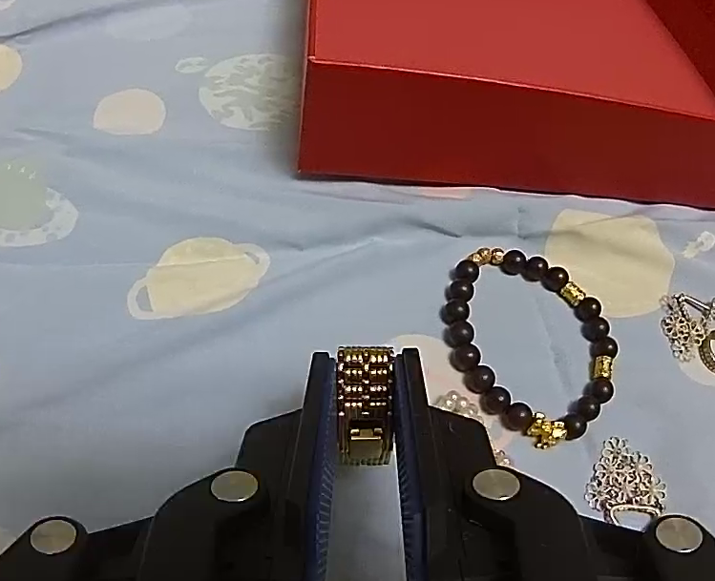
In this picture, how far from the camera is the point at (101,417)? (in inches) Roughly is fine.
Answer: 6 inches.
Compute the depth of the point at (161,154) in camera coordinates. (in inches) Roughly is fine.
Answer: 8 inches.
the depth at the point at (476,538)? (in inches) Roughly is fine.
Answer: 3 inches.
Need to know the nearer one: the point at (239,333) or the point at (143,65).
Answer: The point at (239,333).
From this vantage point, how far off is the point at (410,388)? (in inches) Roughly is fine.
Answer: 4 inches.
